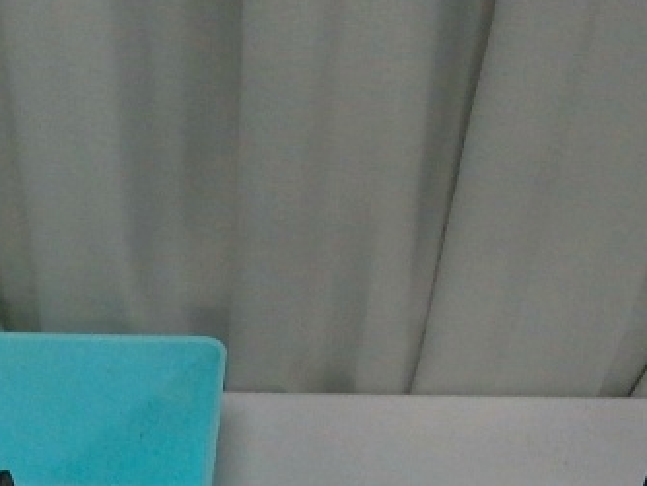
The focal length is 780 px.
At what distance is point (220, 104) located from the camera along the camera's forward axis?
43.5 centimetres

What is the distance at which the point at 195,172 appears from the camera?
17.78 inches

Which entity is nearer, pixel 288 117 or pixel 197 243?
pixel 288 117

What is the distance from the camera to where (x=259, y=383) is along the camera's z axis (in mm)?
526

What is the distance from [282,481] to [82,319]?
0.16 meters

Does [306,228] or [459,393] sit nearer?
[306,228]

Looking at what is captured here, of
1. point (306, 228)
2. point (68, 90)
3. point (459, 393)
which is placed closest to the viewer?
point (68, 90)

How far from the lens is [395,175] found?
45.3cm

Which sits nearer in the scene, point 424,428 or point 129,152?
point 129,152

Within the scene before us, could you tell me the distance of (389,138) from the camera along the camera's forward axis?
1.442 ft

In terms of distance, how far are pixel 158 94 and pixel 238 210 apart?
79mm

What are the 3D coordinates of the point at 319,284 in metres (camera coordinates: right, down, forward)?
(-0.003, 0.027, 0.488)

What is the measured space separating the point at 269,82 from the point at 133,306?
167 millimetres

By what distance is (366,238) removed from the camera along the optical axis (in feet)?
1.55

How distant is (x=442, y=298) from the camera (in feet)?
1.63

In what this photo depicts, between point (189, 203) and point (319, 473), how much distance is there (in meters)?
0.18

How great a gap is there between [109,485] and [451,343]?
23.7 centimetres

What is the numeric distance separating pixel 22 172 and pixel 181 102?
10.1 centimetres

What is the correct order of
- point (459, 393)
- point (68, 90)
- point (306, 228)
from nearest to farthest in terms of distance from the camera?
point (68, 90) → point (306, 228) → point (459, 393)

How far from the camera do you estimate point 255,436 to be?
0.48 metres

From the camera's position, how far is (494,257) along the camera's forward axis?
47.9 cm

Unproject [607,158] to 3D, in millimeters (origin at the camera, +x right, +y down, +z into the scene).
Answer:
(154, -45, 447)

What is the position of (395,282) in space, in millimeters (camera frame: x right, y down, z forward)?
(44, 25, 492)
